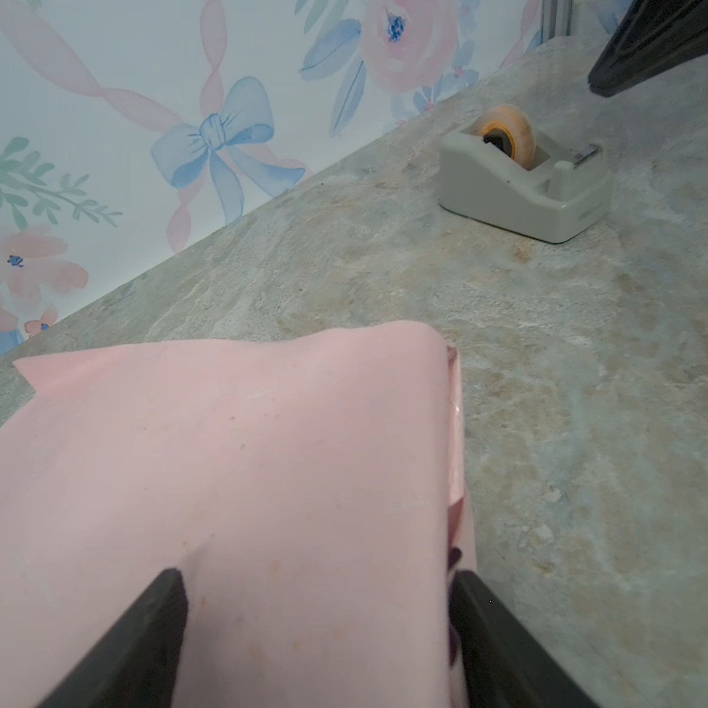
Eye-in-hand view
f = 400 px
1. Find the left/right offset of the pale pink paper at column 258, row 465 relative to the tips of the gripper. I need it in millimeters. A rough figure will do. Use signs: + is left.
18
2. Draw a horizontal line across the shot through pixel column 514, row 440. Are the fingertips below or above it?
below
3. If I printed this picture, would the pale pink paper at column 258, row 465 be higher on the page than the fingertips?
yes
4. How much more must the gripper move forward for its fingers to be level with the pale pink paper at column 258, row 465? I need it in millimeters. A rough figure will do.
32
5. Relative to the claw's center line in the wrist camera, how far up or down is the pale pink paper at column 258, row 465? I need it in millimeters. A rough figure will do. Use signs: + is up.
9
